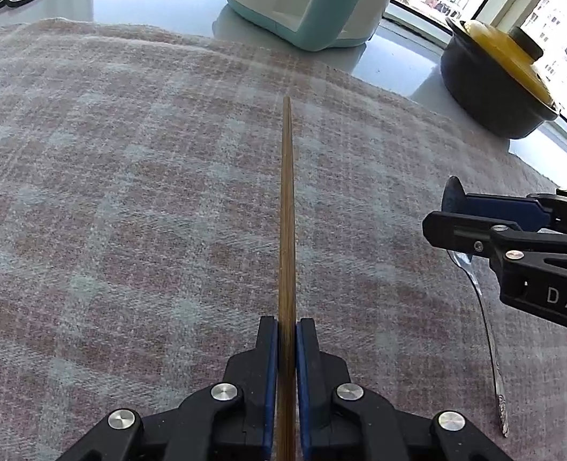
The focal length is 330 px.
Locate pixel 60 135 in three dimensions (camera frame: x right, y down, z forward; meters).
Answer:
(-0.130, -0.057, 0.156)

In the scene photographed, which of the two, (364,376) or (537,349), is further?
(537,349)

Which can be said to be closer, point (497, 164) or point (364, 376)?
point (364, 376)

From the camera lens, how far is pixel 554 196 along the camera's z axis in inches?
5.64

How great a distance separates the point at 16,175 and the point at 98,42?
14.2 centimetres

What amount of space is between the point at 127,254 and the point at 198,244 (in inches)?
1.34

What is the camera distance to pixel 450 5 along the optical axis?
38.6 centimetres

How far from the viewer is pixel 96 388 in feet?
0.346

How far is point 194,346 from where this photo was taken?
0.417ft

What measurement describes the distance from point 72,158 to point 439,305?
224 mm

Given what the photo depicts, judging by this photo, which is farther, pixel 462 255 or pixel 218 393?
pixel 462 255

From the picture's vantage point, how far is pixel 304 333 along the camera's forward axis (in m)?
0.107

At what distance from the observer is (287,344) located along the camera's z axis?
11.5 centimetres

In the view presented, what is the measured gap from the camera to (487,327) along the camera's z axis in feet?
0.577

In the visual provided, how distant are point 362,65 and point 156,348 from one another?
301 millimetres

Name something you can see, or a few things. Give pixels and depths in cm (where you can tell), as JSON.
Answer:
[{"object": "yellow lid", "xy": [508, 56], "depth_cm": 25.4}, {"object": "spoon", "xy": [489, 334], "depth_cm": 17.4}, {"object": "pink plaid cloth", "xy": [69, 200], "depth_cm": 14.0}, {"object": "wooden chopstick", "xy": [286, 227]}]

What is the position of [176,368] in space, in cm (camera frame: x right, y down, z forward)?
(-4.4, 5.5, 12.1)

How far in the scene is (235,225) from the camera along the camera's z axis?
16.1 centimetres
